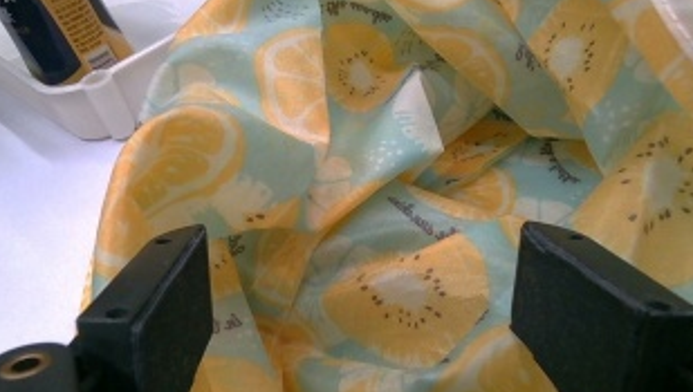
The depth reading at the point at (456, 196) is 198 mm.
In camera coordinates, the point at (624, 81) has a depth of 134 mm.
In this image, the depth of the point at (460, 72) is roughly 192 mm.
